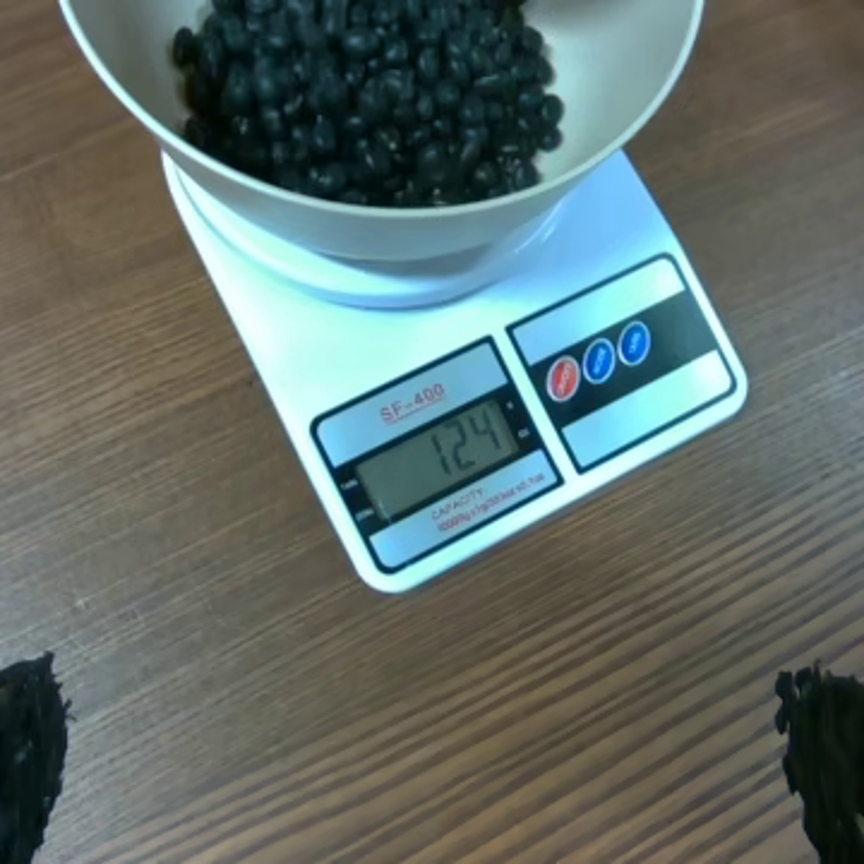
* **claw tip to the display distance:** 16 cm
* **claw tip to the bowl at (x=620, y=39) distance:** 22 cm
